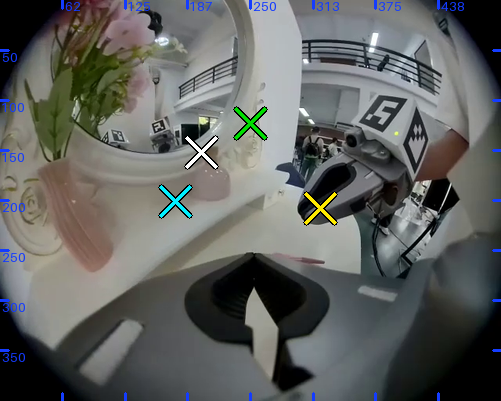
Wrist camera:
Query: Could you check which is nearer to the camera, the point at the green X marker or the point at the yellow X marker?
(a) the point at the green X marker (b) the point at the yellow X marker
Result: b
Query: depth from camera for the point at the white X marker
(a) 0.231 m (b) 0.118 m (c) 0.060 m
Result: a
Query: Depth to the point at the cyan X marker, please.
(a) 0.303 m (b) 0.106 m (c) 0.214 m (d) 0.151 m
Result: c
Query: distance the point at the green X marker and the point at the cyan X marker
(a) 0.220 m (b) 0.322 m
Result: b
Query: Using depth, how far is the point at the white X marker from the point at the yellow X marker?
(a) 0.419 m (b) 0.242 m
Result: b
